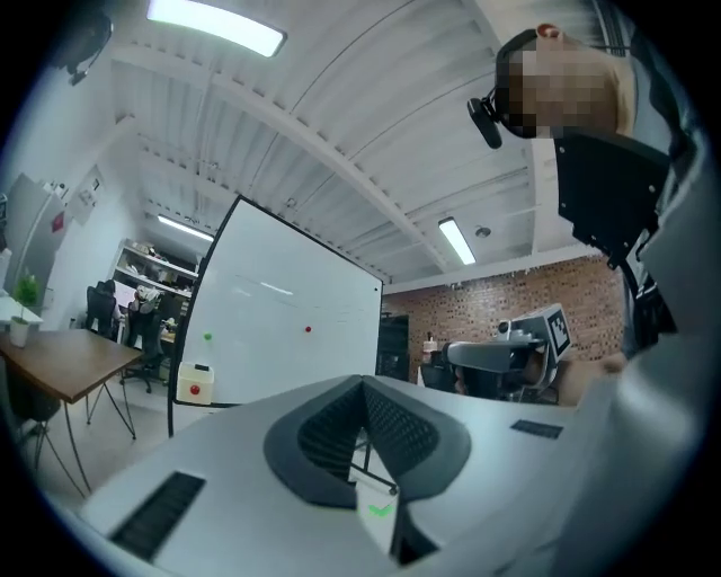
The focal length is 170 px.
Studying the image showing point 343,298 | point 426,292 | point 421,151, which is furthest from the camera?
point 426,292

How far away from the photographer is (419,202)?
3.206 m

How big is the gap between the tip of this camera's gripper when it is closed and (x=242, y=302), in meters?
1.132

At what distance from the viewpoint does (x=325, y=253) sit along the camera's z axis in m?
1.568

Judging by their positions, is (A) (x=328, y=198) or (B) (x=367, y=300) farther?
(A) (x=328, y=198)

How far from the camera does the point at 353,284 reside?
70.94 inches

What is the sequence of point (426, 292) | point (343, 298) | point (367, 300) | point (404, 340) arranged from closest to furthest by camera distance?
point (343, 298) < point (367, 300) < point (404, 340) < point (426, 292)

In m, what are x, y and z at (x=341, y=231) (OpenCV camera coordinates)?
(-0.566, -1.408, 4.452)

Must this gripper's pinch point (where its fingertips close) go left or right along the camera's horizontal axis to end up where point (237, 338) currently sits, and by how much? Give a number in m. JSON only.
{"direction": "left", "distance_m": 0.771}

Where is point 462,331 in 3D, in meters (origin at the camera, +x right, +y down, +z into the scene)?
(2.829, 1.373, 4.353)

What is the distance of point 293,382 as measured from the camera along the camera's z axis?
1.088 meters

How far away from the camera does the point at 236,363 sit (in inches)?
32.68

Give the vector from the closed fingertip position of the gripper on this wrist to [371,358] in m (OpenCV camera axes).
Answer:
(0.085, 0.796, 1.713)

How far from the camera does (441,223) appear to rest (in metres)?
2.794

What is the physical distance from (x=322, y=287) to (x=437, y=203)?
9.969ft

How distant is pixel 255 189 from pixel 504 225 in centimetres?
587.3

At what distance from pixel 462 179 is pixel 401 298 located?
14.167ft

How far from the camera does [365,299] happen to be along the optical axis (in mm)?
1923

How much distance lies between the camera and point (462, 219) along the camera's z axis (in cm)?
343.3

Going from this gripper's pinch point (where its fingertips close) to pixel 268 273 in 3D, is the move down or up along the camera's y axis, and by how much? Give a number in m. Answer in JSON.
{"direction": "up", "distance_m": 0.127}

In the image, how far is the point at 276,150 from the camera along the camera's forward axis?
7.520 ft

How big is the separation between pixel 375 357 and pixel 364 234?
3408 mm

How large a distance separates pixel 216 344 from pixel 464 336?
17.122ft

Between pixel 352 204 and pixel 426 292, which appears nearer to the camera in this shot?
pixel 352 204

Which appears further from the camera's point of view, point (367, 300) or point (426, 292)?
point (426, 292)

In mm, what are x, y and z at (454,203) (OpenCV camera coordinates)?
(1883, -1655, 3070)

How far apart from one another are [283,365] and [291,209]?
147.46 inches
